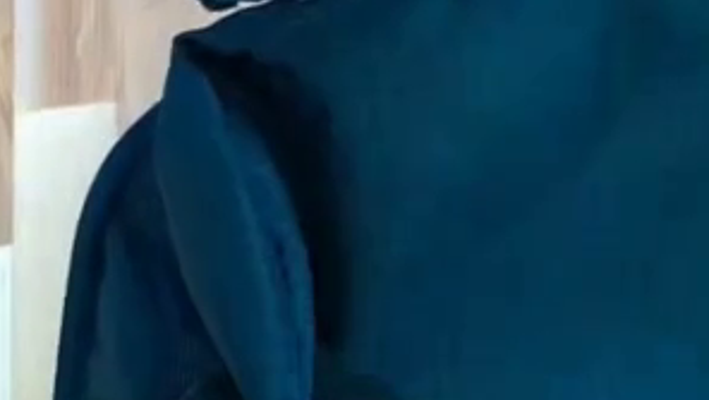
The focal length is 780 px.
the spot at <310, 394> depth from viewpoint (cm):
8.4
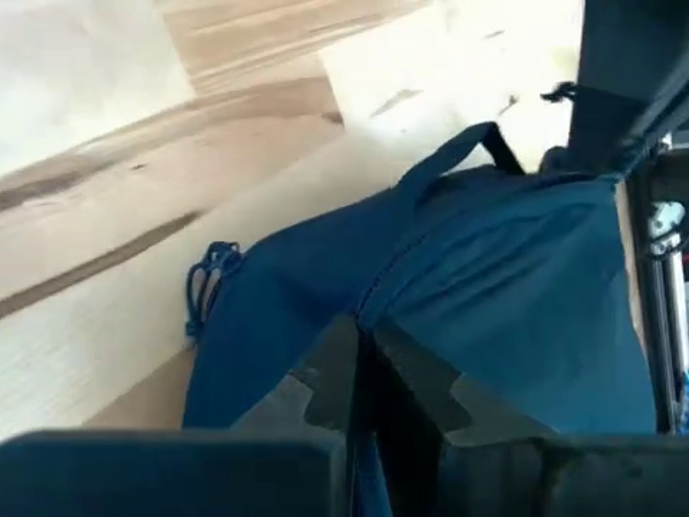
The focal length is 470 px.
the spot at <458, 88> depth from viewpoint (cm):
31.2
